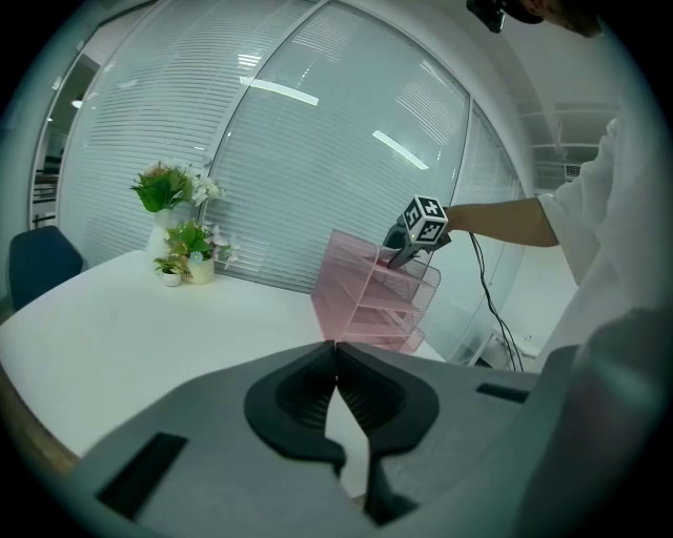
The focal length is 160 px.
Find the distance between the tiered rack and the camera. It's about 34.8 centimeters away.
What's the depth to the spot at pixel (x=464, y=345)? Roughly 151.2 centimeters.
